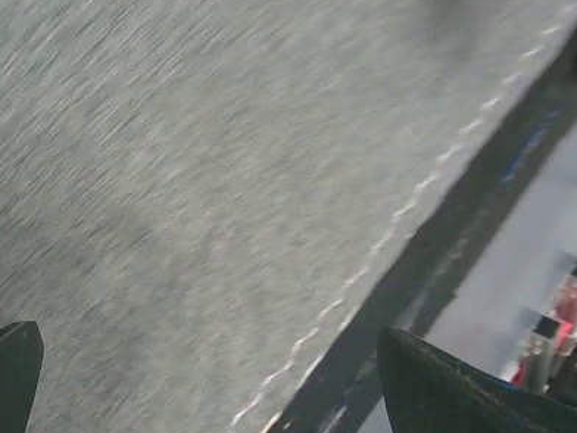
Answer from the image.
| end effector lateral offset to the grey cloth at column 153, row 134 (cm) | 1.6 to the left |
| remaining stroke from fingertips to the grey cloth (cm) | 5.5 |
